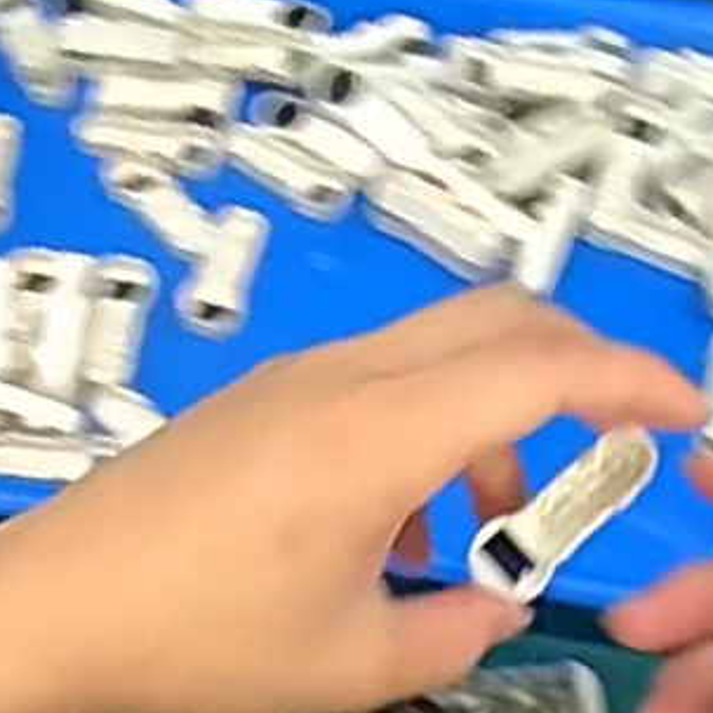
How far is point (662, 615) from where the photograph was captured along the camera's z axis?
33.9 cm

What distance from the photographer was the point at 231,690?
27.1 cm

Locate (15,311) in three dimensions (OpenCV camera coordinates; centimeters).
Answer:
(-11.5, -1.5, 47.5)

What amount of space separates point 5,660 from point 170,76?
32.4cm

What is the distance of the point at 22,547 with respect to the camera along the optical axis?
281mm

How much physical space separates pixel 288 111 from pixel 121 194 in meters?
0.07

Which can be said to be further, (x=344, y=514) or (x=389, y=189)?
(x=389, y=189)

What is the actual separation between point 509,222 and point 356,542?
0.25 m

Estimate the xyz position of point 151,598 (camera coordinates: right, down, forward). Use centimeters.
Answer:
(-3.9, 4.6, 26.7)

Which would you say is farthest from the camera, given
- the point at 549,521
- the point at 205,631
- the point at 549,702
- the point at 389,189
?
the point at 389,189

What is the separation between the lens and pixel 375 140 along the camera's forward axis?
1.691 ft

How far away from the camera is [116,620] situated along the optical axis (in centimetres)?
26.6

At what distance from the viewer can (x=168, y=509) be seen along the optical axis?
0.28 meters

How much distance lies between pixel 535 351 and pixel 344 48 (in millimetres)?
285

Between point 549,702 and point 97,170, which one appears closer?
point 549,702

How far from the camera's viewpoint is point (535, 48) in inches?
21.48

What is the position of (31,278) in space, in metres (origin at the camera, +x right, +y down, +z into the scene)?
(-0.111, -0.027, 0.484)

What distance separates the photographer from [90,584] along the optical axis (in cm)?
27.0

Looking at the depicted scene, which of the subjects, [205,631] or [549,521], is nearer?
[205,631]

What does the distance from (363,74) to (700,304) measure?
0.15 metres

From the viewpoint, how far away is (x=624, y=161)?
511 millimetres

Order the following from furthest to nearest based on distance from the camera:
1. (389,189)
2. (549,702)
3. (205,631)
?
(389,189)
(549,702)
(205,631)

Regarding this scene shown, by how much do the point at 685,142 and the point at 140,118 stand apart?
197 mm
